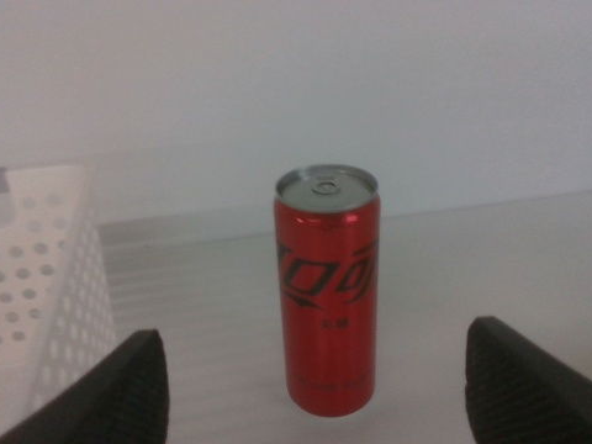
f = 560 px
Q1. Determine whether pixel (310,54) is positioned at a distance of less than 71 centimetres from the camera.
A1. yep

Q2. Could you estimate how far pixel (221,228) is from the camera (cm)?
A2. Around 52.4 centimetres.

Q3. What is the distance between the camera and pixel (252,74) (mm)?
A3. Maybe 460 millimetres.

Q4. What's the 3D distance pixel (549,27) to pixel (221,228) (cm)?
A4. Just about 34.2 centimetres.

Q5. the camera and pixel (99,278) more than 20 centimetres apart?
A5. yep

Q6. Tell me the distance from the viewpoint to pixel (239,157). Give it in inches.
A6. Looks like 19.4 inches.

